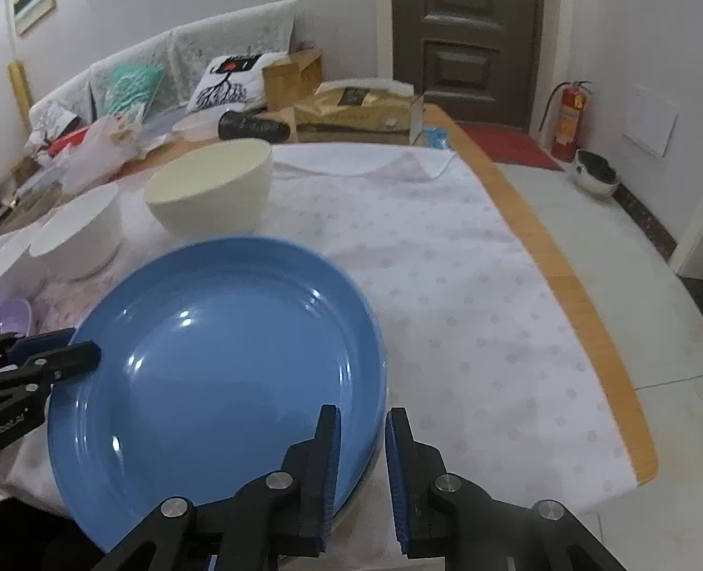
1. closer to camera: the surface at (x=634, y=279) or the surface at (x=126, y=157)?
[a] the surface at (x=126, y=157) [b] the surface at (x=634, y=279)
a
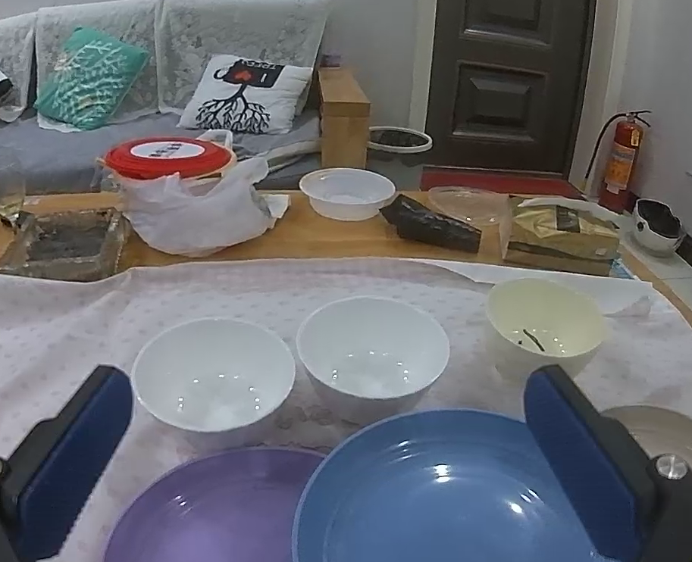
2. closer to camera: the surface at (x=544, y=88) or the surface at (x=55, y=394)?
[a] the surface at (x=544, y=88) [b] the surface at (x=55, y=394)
b
